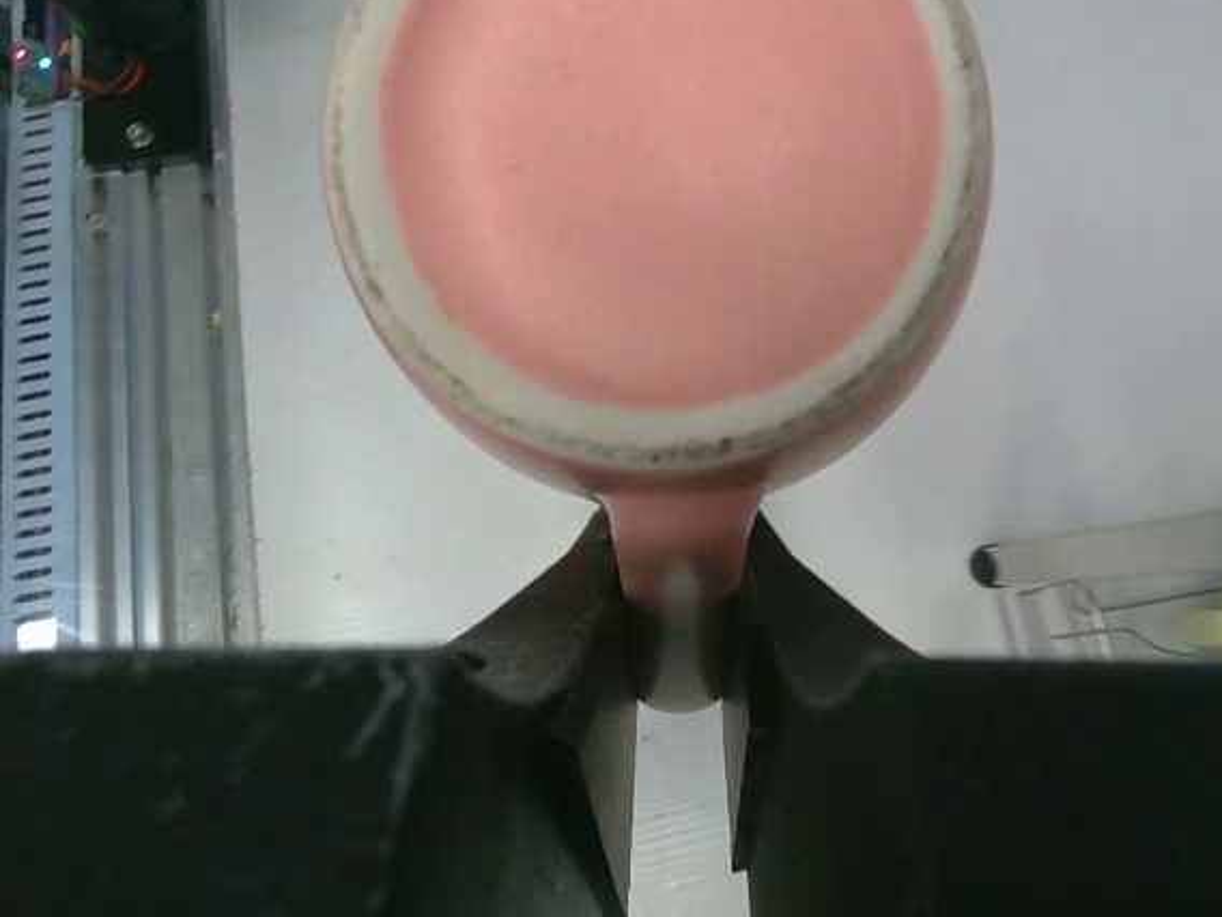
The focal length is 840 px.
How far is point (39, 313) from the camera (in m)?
0.467
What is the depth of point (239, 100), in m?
0.506
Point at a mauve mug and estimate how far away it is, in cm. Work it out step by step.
Location: (657, 132)
Endpoints: (358, 295), (962, 295)
Size in pixels = 962 - 358 = 604 px
True size ~ 5.3 cm
Distance = focal length * true size / size in pixels = 840 * 5.3 / 604 = 7.4 cm
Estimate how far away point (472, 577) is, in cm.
43.8
